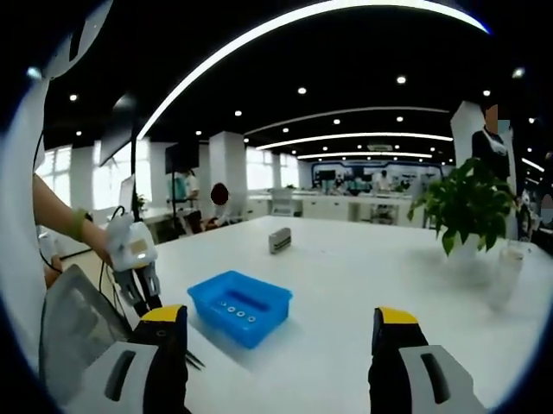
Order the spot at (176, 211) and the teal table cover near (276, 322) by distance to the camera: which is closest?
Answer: I can't tell, because I don't see any teal table cover.
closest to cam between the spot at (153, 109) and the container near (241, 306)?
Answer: The container near (241, 306) is nearer.
